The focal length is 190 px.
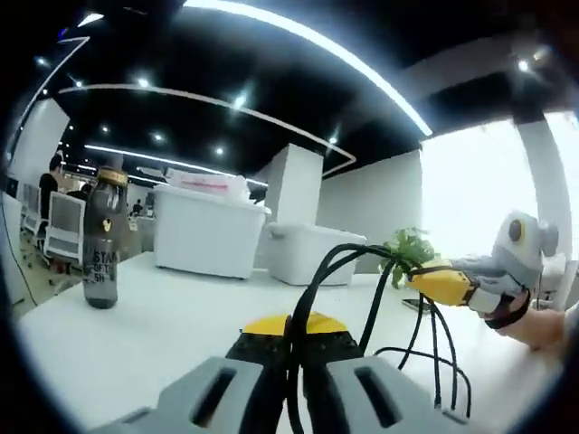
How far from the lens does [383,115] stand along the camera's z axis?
2.254 m

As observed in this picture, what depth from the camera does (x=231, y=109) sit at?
8.526ft

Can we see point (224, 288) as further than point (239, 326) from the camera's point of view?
Yes

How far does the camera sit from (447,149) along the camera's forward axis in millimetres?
2027

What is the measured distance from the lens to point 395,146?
2835mm

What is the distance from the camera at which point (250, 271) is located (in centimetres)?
66.3

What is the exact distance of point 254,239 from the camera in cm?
66.2

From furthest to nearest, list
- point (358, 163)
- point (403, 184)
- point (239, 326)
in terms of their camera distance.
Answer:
point (358, 163) → point (403, 184) → point (239, 326)

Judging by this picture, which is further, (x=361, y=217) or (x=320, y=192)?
(x=320, y=192)

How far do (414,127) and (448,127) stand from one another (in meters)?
0.593

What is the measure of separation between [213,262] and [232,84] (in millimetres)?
2555

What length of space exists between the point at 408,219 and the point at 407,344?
2699 mm

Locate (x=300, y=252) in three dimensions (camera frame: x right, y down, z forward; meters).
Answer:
(0.017, 0.118, 0.696)

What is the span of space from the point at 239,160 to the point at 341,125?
2.577 m

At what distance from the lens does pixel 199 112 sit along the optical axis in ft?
8.498

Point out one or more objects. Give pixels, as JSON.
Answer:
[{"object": "bottle", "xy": [101, 238]}]

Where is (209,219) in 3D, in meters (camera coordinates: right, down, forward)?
(-0.283, -0.005, 0.578)

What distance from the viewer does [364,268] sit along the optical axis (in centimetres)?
291.7
